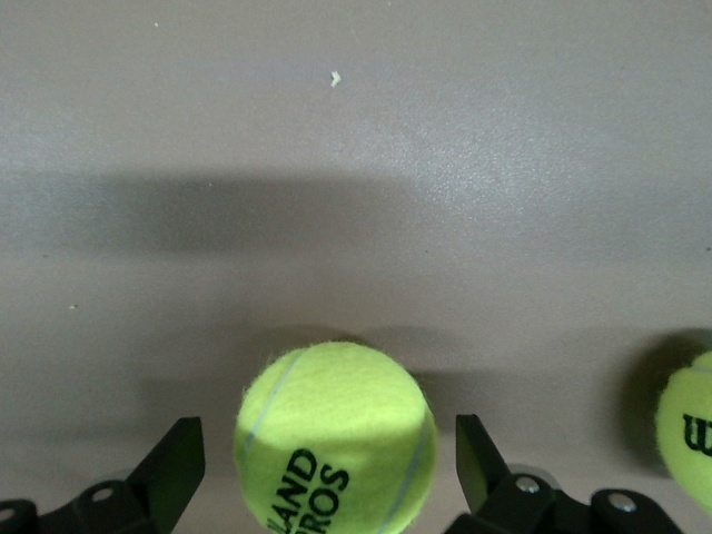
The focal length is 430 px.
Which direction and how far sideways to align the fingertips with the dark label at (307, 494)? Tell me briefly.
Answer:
4 mm to the left.
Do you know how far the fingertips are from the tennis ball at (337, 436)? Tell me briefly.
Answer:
47 mm, roughly.
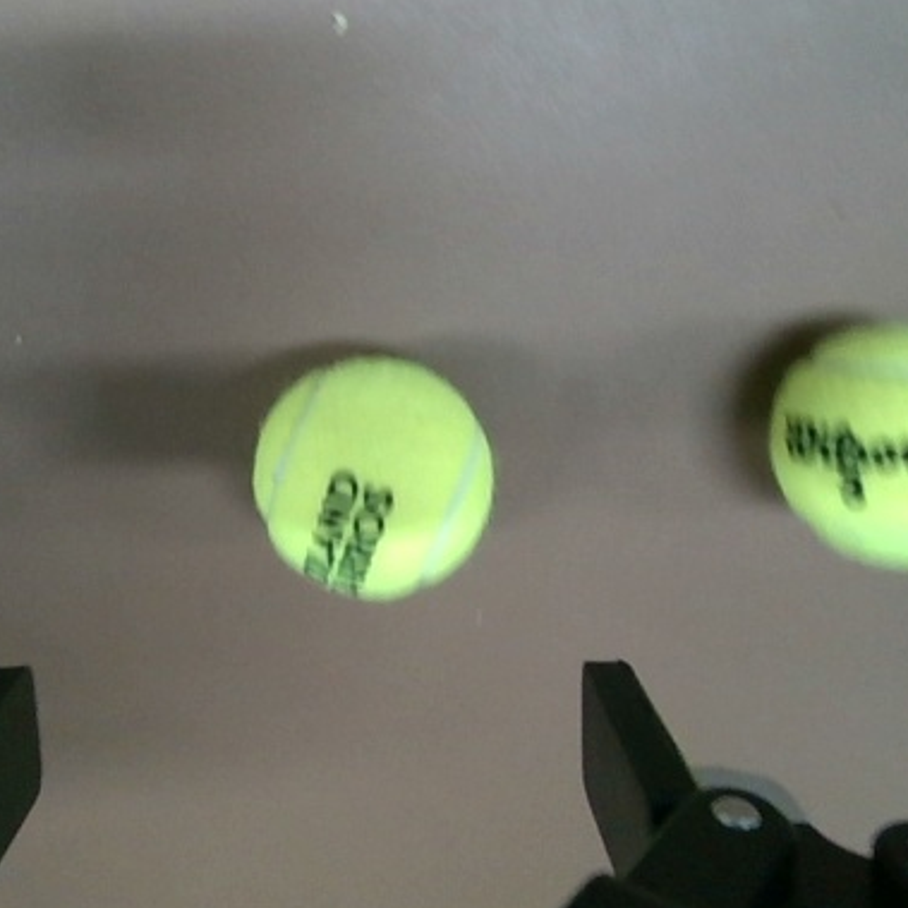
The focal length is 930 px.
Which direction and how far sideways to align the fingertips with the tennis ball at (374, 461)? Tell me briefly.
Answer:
12 mm to the right.
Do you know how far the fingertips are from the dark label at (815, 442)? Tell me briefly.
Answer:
161 mm, roughly.
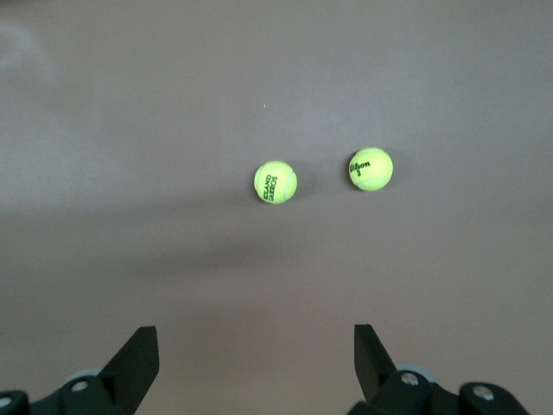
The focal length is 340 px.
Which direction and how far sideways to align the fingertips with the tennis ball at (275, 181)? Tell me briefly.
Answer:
9 mm to the right.
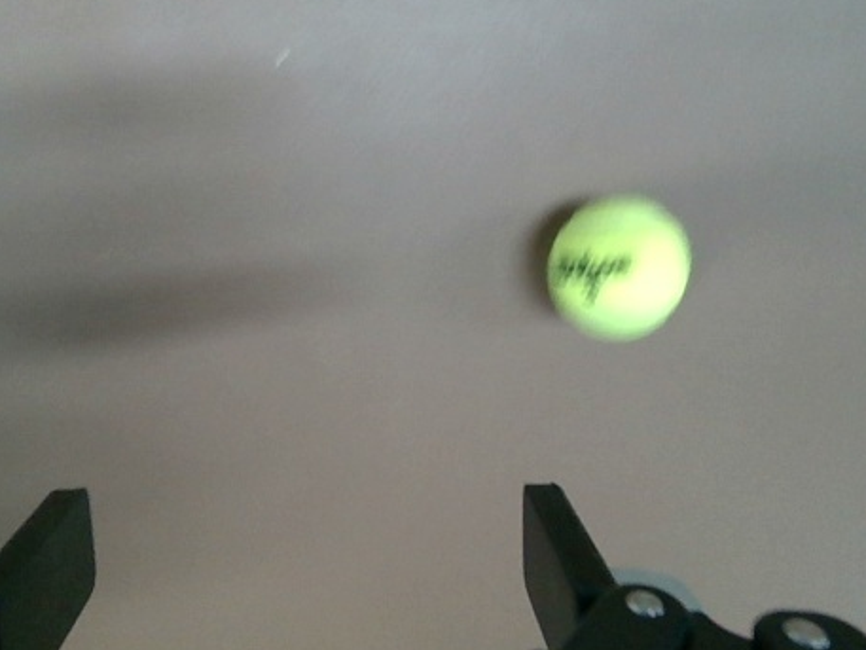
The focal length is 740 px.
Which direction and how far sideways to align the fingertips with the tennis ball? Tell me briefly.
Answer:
136 mm to the right.
